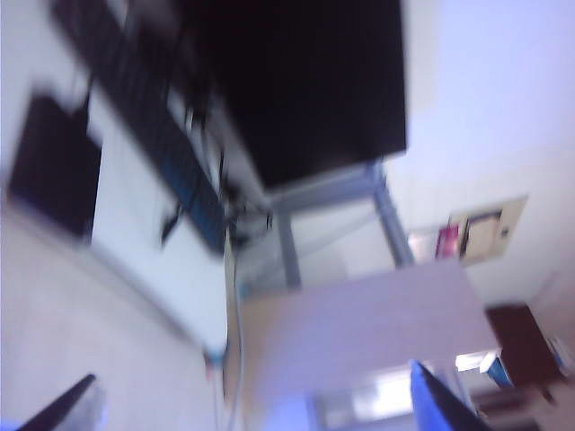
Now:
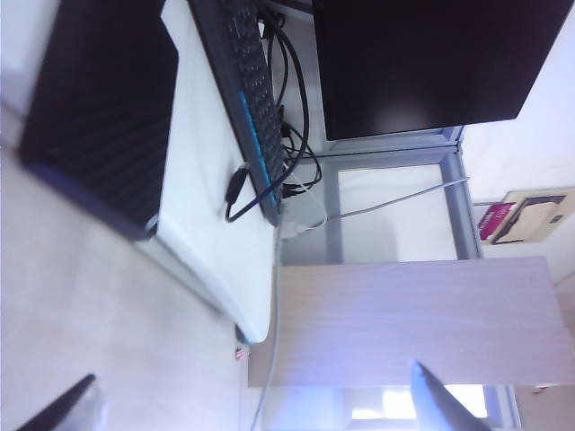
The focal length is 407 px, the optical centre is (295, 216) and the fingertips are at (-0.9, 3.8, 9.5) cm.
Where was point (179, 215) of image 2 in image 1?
[114, 238]
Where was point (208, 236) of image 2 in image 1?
[145, 256]
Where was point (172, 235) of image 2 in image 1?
[107, 251]
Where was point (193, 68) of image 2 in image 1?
[121, 149]
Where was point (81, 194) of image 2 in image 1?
[38, 212]
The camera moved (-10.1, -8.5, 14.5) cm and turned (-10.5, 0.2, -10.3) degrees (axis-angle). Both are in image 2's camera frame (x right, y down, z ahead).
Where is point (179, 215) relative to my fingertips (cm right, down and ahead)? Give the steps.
Match in image 1: (114, 238)
Lens distortion: small
Without the rotation = (114, 238) rotated by (10.5, -0.2, 10.3) degrees = (115, 130)
Parallax in y = 130 - 215 = -85 px
Pixels from centre = 130 - 216 = -86 px
Depth = (focal length × move down - pixels from centre × move ahead) / parallax = (407 × (-8.5) - (-86) × 14.5) / (-85) = (-3459.5 - (-1247)) / (-85) = -2212.5 / (-85) = 26.0 cm
Right of the camera = (x - centre x) × depth / focal length = (179 - 295) × 26.0 / 407 = -7.4 cm
Down from the camera = (y - centre y) × depth / focal length = (215 - 216) × 26.0 / 407 = -0.1 cm
From the fingertips = (right, down, depth) - fingertips = (-7.4, -0.1, 26.0) - (-0.9, 3.8, 9.5) = (-6.5, -3.9, 16.5) cm
Is that point where the fingertips would close? no
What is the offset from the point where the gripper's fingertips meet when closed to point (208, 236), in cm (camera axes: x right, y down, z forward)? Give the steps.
Match in image 1: (145, 256)
Lens distortion: small
Without the rotation = (145, 256) rotated by (10.5, -0.2, 10.3) degrees = (145, 154)
Parallax in y = 154 - 236 = -82 px
Pixels from centre = 154 - 216 = -62 px
Depth = (focal length × move down - pixels from centre × move ahead) / parallax = (407 × (-8.5) - (-62) × 14.5) / (-82) = (-3459.5 - (-899)) / (-82) = -2560.5 / (-82) = 31.2 cm
Right of the camera = (x - centre x) × depth / focal length = (208 - 295) × 31.2 / 407 = -6.7 cm
Down from the camera = (y - centre y) × depth / focal length = (236 - 216) × 31.2 / 407 = 1.5 cm
From the fingertips = (right, down, depth) - fingertips = (-6.7, 1.5, 31.2) - (-0.9, 3.8, 9.5) = (-5.8, -2.3, 21.7) cm
Is that point where the fingertips would close? no
